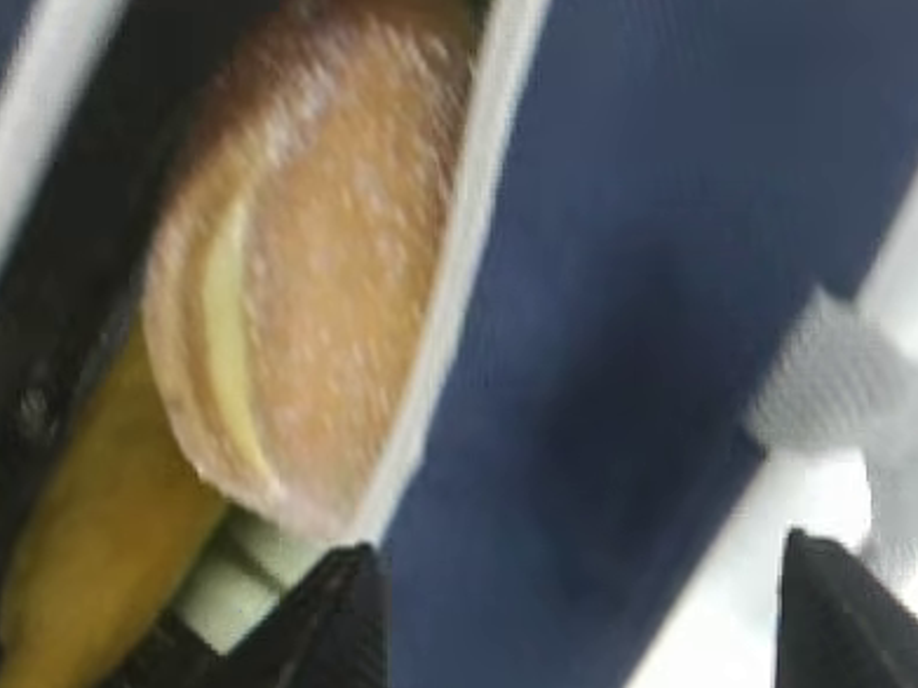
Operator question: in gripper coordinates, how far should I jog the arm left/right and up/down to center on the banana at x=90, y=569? left 3.9 in, then down 2.4 in
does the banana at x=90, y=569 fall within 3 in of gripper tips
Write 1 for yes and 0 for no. 0
